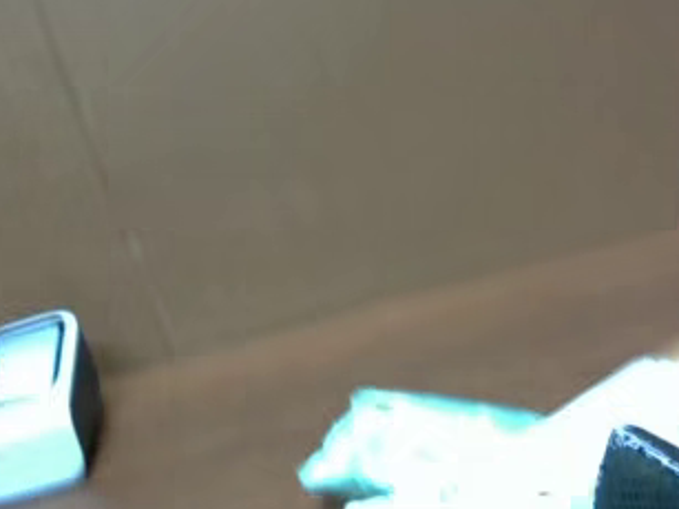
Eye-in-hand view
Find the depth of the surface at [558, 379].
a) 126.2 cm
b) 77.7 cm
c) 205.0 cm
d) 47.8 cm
d
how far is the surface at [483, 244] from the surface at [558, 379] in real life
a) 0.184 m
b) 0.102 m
a
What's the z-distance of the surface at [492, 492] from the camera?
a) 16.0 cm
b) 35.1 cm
b
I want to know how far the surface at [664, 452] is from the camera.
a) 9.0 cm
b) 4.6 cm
a
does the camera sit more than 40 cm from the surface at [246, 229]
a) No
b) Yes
b
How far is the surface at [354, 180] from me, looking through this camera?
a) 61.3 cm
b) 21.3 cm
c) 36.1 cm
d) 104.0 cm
a
